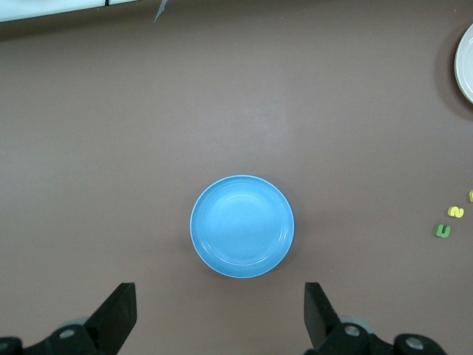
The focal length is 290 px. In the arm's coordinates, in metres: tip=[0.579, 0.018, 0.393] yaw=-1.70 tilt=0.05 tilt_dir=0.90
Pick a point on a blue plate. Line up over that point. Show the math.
Blue plate: at (243, 226)
Spot straight below the gripper: (241, 199)
Gap right in the picture ≈ 0.003 m
Gap up in the picture ≈ -0.053 m
Picture right, in the arm's axes = (cos(yaw), sin(yaw)) = (cos(-1.70), sin(-1.70)) = (-0.129, -0.992)
Picture up, in the arm's axes = (-sin(yaw), cos(yaw)) = (0.992, -0.129)
Move = gap right × picture right + gap up × picture up = 0.003 × (-0.129, -0.992) + (-0.053) × (0.992, -0.129) = (-0.053, 0.004) m
New position = tip + move = (0.579, 0.018) + (-0.053, 0.004) = (0.526, 0.022) m
Distance to move = √((-0.053)² + 0.004²) = 0.053 m
Lined up already (within 0.02 m)? 0.053 ≥ 0.02, so no
